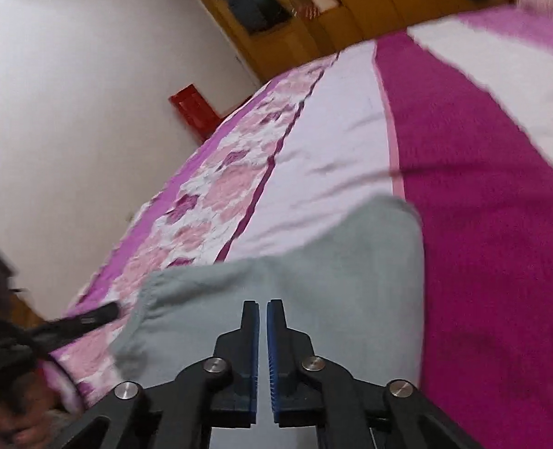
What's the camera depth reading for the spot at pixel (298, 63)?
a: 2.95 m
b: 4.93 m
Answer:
a
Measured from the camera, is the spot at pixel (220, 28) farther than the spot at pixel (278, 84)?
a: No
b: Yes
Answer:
b
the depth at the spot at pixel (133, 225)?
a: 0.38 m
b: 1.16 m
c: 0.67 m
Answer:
c
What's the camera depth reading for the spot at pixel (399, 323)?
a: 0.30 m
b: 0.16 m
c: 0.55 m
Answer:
b
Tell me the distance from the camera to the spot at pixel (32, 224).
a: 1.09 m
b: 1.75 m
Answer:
a
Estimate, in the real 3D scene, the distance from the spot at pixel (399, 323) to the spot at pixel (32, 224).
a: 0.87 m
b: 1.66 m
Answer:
b
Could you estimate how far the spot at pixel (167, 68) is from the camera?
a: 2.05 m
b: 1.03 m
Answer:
a
